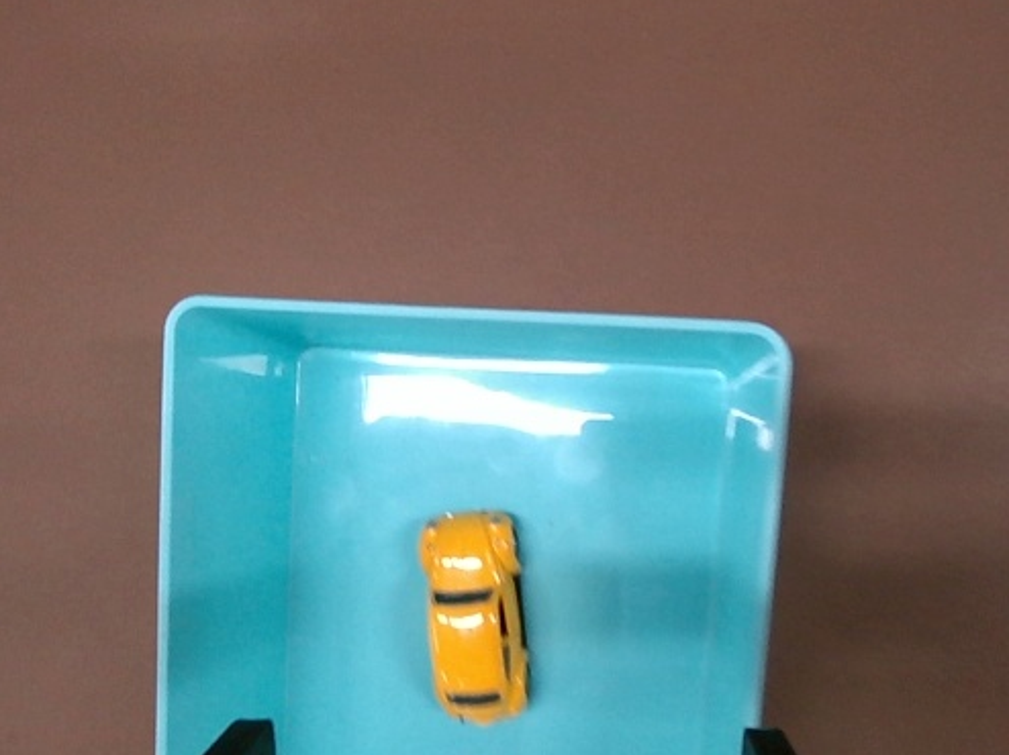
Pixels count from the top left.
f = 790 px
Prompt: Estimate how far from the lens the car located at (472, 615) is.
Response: Its depth is about 37.0 cm.

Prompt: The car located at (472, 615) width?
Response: Looks like 4.7 cm.

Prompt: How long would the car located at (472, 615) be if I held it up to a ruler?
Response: Around 10.3 cm long.

